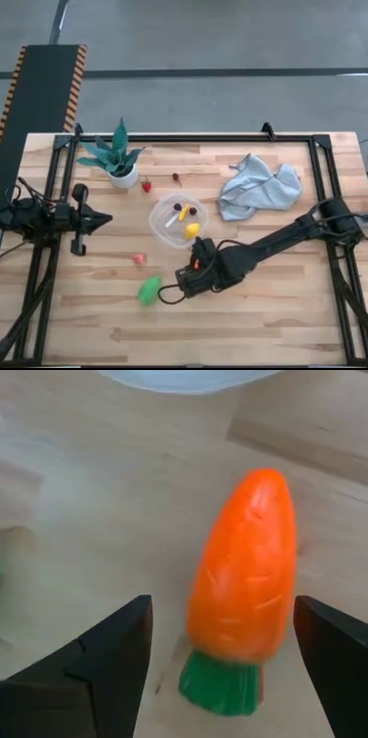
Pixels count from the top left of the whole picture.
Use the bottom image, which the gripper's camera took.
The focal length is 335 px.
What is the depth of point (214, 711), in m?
0.12
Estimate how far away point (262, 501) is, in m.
0.11
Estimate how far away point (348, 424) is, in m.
0.14
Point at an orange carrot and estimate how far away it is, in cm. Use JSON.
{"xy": [245, 579], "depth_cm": 10.2}
